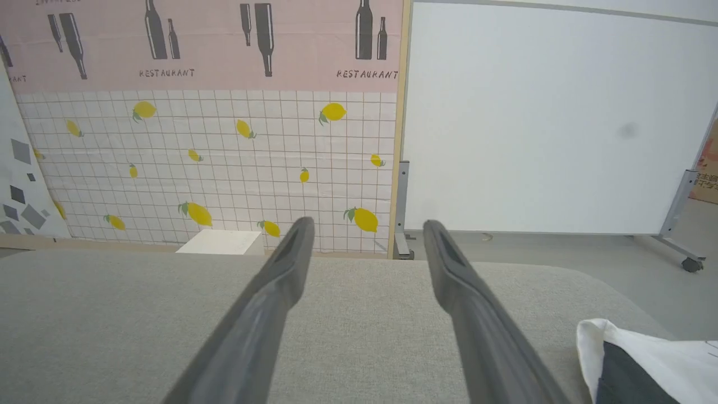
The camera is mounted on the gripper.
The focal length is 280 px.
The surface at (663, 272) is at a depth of 959 millimetres.
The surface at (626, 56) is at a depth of 867 millimetres.
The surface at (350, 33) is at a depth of 761 millimetres.
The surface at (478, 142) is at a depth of 1003 millimetres.
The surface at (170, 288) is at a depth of 378 millimetres.
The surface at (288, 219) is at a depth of 977 millimetres.
